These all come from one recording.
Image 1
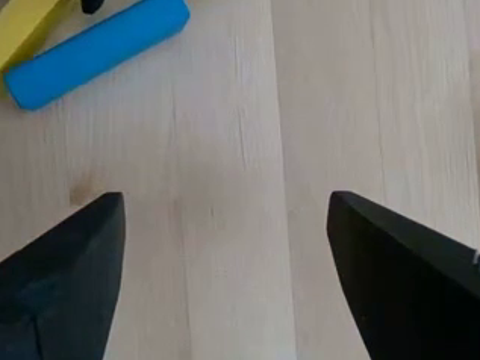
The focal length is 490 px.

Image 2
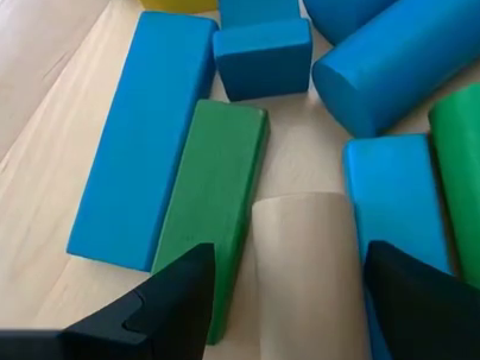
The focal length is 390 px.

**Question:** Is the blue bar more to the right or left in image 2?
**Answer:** left

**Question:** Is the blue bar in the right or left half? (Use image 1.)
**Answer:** left

